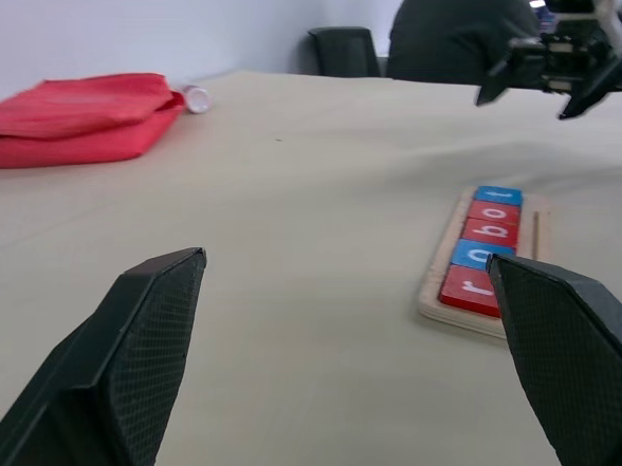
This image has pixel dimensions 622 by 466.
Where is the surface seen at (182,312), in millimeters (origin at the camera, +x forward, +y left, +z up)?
(85, 26, -16)

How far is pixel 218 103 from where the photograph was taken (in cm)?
64.2

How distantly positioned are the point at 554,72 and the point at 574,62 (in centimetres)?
1.6

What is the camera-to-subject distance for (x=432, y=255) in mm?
265

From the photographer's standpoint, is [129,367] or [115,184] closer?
[129,367]

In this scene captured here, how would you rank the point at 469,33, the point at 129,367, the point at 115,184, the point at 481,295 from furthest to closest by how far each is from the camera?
the point at 469,33 > the point at 115,184 > the point at 481,295 > the point at 129,367

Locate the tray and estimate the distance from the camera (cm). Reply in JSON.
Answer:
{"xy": [444, 305], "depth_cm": 20.0}

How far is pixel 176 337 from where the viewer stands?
81 mm

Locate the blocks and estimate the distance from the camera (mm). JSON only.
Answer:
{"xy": [487, 238], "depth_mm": 247}

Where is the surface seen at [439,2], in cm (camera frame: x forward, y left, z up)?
(88.1, -27.5, 49.4)

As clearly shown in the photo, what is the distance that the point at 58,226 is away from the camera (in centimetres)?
31.0

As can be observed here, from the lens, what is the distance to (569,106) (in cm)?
32.4

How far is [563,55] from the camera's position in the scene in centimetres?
32.3

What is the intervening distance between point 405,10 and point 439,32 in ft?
0.363

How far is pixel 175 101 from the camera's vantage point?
1.621ft

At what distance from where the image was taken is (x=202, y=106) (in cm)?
56.8

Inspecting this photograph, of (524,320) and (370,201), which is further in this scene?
(370,201)

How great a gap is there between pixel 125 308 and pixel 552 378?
7.5 centimetres

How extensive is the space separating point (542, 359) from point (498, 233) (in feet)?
0.632
